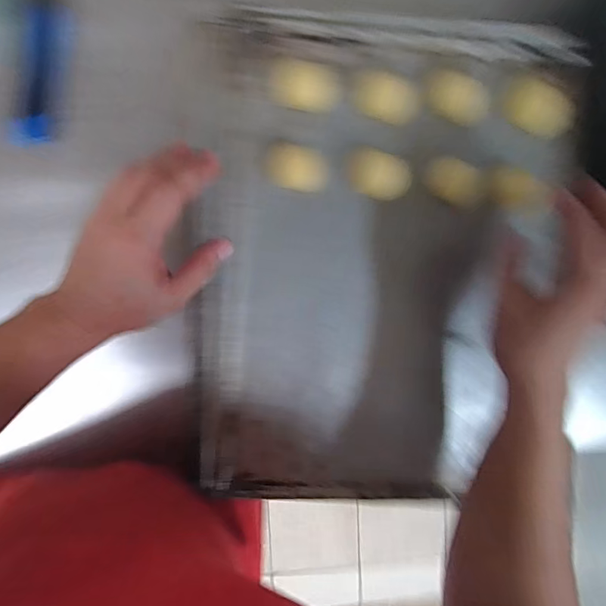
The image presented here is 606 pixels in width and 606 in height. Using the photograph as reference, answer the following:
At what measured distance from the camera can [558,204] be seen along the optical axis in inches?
13.14

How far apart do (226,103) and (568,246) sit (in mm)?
317

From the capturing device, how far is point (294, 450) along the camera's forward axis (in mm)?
424

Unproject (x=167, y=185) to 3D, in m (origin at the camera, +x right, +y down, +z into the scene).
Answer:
(-0.096, -0.083, 0.294)

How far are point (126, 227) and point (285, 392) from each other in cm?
22.1

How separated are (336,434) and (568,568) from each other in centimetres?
20.7

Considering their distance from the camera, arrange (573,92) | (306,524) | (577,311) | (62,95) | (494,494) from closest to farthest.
(577,311)
(494,494)
(573,92)
(62,95)
(306,524)

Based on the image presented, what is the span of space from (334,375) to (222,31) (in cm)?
33.7

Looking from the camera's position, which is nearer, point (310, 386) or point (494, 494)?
point (494, 494)

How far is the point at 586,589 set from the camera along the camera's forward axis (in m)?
1.634

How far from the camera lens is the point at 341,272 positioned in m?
0.406

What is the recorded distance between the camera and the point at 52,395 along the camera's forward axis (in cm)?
59.4

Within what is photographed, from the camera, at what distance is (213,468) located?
1.382ft

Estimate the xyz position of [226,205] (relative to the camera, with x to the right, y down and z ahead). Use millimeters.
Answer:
(-72, -92, 392)

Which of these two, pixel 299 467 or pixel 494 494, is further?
pixel 299 467

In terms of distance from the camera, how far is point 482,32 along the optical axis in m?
0.384

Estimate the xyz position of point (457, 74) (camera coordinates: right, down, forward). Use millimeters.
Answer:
(141, -208, 380)

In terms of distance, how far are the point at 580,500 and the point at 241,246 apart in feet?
6.083

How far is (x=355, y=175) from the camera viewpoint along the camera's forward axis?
0.386 m

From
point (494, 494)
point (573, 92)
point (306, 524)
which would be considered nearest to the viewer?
point (494, 494)

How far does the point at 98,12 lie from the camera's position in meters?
0.430

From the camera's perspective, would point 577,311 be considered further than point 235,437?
No

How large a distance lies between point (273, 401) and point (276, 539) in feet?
1.361
